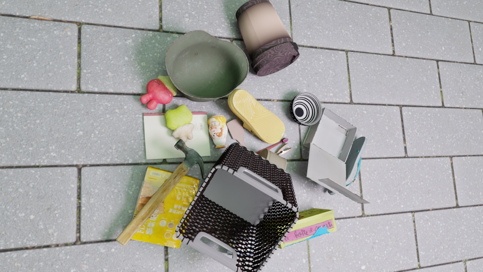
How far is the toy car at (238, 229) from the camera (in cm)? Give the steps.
Edges: (223, 228), (253, 228)
Actual size ≈ 9.8 cm
Size in pixels = 253 − 223 = 30 px
Focal length ≈ 350 px
Distance = focal length × actual size ÷ size in pixels = 350 × 9.8 ÷ 30 = 114.3 cm
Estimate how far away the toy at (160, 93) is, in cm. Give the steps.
Edges: (141, 103), (172, 83)
Actual size ≈ 11.6 cm
Size in pixels = √((172 − 141)² + (103 − 83)²) = 37 px
Distance = focal length × actual size ÷ size in pixels = 350 × 11.6 ÷ 37 = 109.7 cm
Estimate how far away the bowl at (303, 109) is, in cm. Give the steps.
Edges: (305, 92), (305, 125)
Actual size ≈ 12.1 cm
Size in pixels = 125 − 92 = 33 px
Distance = focal length × actual size ÷ size in pixels = 350 × 12.1 ÷ 33 = 128.3 cm
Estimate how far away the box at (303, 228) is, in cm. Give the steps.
Edges: (279, 246), (336, 227)
Actual size ≈ 20.3 cm
Size in pixels = √((336 − 279)² + (246 − 227)²) = 60 px
Distance = focal length × actual size ÷ size in pixels = 350 × 20.3 ÷ 60 = 118.4 cm
